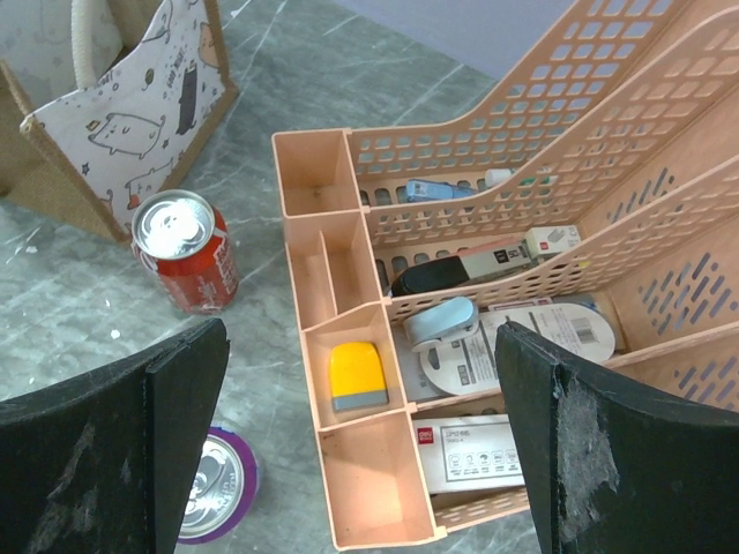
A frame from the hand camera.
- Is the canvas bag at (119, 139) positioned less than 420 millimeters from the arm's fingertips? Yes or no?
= Yes
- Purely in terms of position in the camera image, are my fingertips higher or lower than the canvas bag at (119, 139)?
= Lower
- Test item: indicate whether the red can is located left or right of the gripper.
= left
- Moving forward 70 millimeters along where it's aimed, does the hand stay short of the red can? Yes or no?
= Yes
